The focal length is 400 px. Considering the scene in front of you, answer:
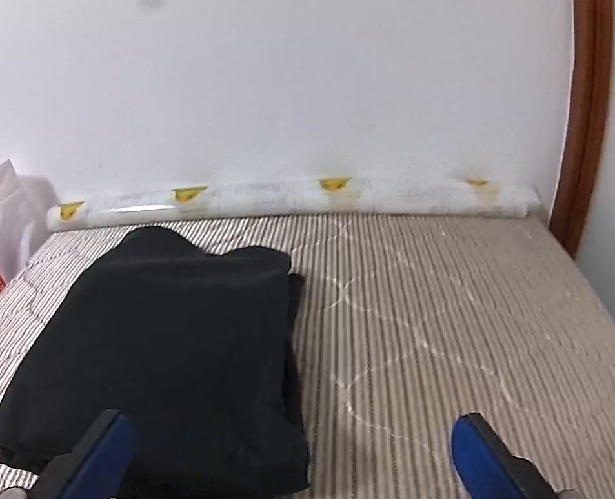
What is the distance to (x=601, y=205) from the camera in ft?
1.898

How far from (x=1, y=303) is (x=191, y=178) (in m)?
0.399

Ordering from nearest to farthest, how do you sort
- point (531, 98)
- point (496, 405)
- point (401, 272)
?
point (496, 405) → point (401, 272) → point (531, 98)

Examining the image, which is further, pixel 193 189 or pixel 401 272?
pixel 193 189

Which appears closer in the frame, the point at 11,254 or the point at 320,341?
the point at 320,341

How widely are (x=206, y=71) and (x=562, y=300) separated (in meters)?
0.637

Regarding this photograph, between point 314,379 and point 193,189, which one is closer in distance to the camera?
point 314,379

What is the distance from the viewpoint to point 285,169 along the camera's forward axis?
0.694m

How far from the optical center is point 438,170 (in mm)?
684

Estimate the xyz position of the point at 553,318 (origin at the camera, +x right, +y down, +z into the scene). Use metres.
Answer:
(0.309, 0.077, 0.425)

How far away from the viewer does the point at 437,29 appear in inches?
22.12

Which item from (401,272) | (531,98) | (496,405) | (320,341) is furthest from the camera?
(531,98)

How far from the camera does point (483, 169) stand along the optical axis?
2.223 ft

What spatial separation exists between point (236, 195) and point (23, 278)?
15.34 inches

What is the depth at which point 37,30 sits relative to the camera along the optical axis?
51.8 centimetres

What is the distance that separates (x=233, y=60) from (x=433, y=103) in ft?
1.115

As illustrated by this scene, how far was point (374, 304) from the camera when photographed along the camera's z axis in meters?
0.461

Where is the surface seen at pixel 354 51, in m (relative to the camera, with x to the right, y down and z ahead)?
(0.079, -0.323, 0.589)

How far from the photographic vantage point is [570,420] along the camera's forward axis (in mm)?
306

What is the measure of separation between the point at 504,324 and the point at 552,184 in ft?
1.400

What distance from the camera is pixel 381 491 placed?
0.868ft

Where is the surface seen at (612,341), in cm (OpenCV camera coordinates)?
(38.7, 10.1, 38.4)

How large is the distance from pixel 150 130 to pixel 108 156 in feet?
0.343
